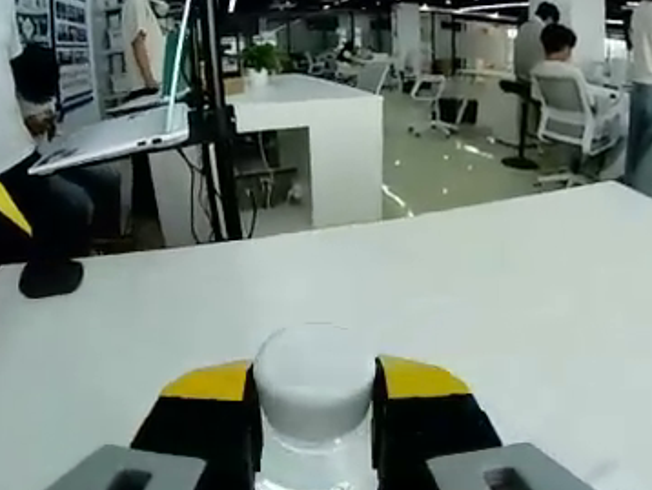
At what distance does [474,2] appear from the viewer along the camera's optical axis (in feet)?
16.206

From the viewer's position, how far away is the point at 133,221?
78.31 inches

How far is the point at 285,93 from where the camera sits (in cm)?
213.0

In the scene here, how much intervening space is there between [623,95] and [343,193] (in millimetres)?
2337

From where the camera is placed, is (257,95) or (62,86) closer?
(257,95)

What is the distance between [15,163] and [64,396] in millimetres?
830

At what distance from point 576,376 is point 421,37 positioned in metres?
5.705

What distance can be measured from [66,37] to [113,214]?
2.560 meters

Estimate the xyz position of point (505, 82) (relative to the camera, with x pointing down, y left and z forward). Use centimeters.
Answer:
(-137.9, -162.0, 294.7)

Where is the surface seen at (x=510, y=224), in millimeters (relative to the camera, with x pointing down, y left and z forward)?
(-23, -285, 549)

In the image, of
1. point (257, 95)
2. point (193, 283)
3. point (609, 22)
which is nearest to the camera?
point (193, 283)

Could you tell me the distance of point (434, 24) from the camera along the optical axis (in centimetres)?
480.8

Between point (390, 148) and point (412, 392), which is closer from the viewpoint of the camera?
point (412, 392)

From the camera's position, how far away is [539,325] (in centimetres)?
34.8

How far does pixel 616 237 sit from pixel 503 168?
3.078 metres

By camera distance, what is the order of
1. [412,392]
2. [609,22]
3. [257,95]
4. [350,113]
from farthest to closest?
[609,22]
[257,95]
[350,113]
[412,392]

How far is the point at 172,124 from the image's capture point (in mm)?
509

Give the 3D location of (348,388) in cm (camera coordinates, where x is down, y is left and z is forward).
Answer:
(3.9, -0.6, 9.8)

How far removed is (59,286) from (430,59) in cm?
571.7

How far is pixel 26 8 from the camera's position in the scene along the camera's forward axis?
77.75 inches

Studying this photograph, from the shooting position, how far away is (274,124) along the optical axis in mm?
1796

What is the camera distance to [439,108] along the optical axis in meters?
4.393

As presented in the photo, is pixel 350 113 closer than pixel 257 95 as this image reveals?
Yes
